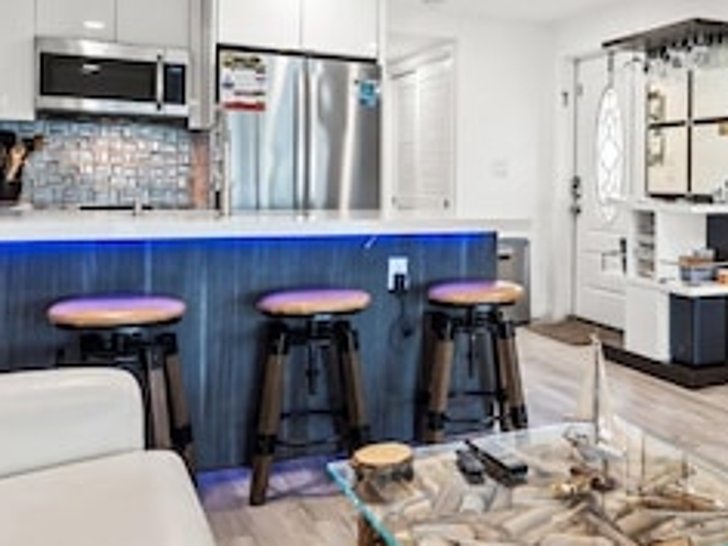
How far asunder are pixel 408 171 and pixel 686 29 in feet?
10.7

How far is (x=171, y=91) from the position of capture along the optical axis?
5.33 metres

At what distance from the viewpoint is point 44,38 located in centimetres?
519

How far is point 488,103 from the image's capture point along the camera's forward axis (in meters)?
6.43

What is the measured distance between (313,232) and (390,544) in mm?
1711

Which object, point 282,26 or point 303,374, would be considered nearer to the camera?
point 303,374

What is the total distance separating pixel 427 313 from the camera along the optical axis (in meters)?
3.48

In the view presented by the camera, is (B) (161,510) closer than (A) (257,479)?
Yes

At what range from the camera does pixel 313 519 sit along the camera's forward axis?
303 cm

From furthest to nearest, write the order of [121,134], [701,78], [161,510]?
[121,134] → [701,78] → [161,510]

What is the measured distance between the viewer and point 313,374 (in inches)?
132

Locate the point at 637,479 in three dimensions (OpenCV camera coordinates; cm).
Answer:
(63, 48, 188)

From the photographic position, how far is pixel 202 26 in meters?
5.41

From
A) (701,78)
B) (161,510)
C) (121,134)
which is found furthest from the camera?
(121,134)

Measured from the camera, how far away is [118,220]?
3068 mm

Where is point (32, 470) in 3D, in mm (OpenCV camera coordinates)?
(-713, 434, 2227)

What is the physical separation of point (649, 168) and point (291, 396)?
9.65 ft

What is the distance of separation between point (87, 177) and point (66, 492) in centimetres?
390

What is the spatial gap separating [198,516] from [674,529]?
0.98 metres

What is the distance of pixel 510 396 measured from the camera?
333cm

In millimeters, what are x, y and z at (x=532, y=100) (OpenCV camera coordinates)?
(1365, -1401, 6530)

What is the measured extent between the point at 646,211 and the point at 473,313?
215cm

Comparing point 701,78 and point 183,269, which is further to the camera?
point 701,78
